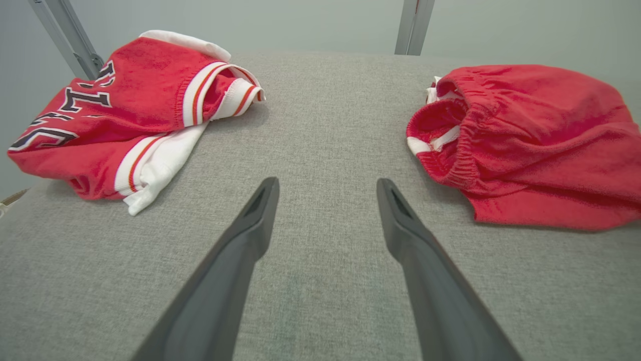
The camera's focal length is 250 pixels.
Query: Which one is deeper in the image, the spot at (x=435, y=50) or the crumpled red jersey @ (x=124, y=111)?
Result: spot at (x=435, y=50)
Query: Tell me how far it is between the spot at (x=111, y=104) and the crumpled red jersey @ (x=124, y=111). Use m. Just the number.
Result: 0.013
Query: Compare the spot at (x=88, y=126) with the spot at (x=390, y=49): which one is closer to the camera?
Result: spot at (x=88, y=126)
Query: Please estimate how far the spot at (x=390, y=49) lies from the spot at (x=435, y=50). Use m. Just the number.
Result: 0.123
